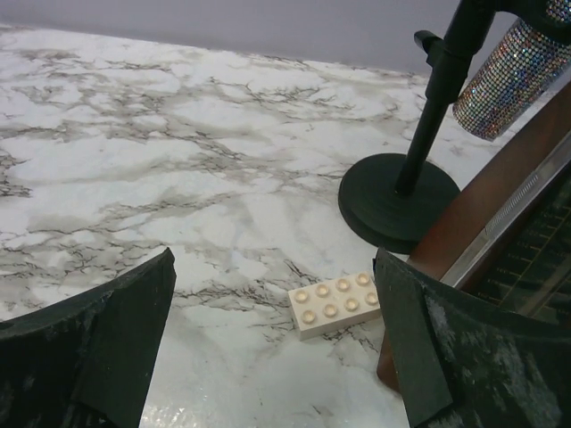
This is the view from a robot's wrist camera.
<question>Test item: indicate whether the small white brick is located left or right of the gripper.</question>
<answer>right</answer>
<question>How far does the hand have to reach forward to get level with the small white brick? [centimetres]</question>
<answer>2.9cm</answer>
